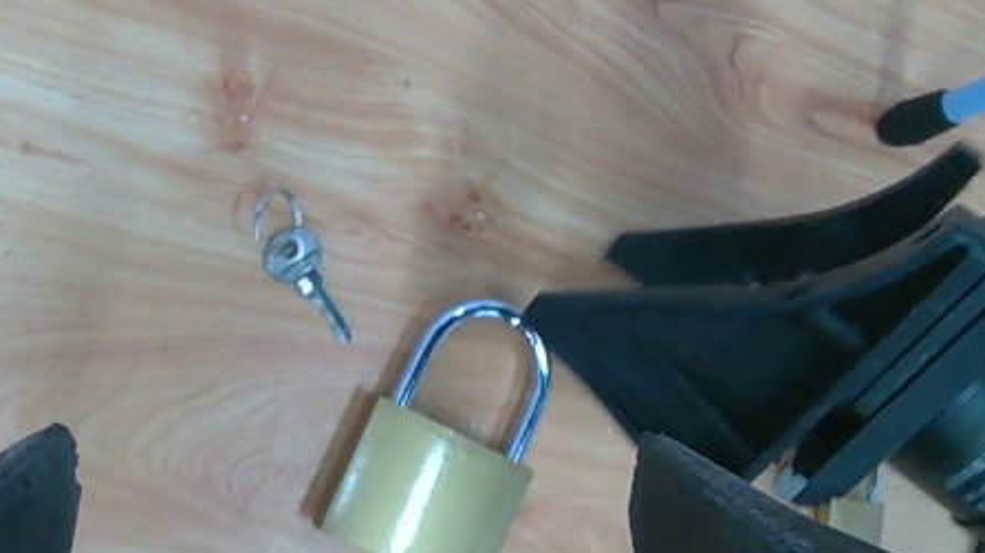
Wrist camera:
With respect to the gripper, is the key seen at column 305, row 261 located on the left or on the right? left
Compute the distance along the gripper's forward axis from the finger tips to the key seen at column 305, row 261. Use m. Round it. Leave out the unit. 0.15
